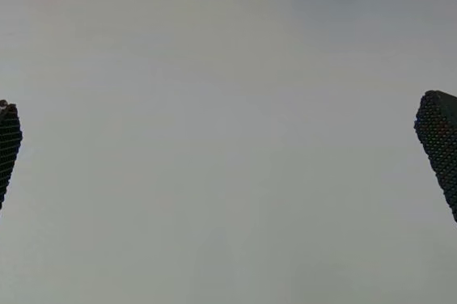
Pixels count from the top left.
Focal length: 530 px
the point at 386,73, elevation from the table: 0 millimeters.
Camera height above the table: 210 millimeters.
